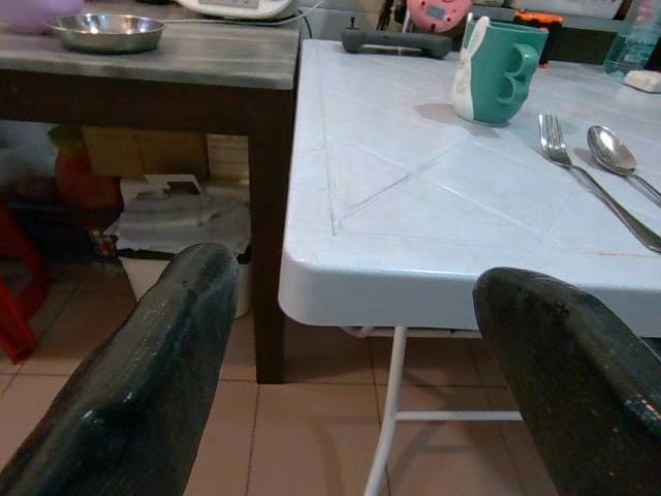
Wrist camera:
Depth estimate for the spot at (203, 152), please. [centimeters]
111.9 cm.
From the spot at (363, 180), how far is the spot at (506, 97), in centimeters?
21.4 cm.
Distance of the spot at (268, 400) from the lens, in centimeters?
95.6 cm.
Tell me which of the spot at (436, 236) and the spot at (506, 97) is more distant from the lens.
The spot at (506, 97).
What's the range from the camera to the spot at (14, 313), in centimeters?
92.9 cm.
Find the depth of the spot at (363, 180). [centimeters]
31.6 cm.
